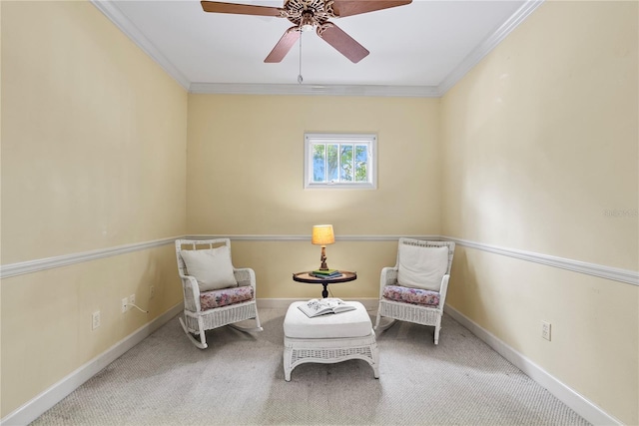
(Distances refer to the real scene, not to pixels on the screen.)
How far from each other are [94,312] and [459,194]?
3.44 meters

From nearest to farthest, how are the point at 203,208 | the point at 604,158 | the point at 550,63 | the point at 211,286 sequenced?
the point at 604,158 → the point at 550,63 → the point at 211,286 → the point at 203,208

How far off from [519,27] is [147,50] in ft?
10.3

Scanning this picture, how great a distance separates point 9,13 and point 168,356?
2.42m

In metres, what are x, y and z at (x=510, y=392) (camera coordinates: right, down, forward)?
(1.25, 1.18, 2.07)

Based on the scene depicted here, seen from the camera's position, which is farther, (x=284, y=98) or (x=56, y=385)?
(x=284, y=98)

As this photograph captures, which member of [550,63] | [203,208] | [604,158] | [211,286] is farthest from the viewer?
[203,208]

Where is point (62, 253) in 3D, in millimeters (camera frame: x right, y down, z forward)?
(-1612, 257, 1979)

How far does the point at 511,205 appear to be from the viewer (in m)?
2.49

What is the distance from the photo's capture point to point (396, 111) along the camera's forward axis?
3.89 metres

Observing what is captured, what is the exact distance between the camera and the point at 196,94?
3.81 metres

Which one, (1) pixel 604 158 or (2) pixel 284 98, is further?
(2) pixel 284 98

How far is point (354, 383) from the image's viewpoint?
84.8 inches

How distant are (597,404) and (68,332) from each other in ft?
10.4

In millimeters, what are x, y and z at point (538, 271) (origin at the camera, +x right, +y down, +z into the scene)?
(1524, 410, 2195)

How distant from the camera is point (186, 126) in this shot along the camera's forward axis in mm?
3791

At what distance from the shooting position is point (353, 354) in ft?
7.26

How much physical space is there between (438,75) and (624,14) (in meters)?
2.02

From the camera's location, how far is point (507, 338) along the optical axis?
252 cm

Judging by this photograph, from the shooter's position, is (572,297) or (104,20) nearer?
(572,297)

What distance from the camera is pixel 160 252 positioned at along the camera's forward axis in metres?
3.19

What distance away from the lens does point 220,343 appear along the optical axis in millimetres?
2812

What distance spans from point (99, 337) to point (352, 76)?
3.40 m
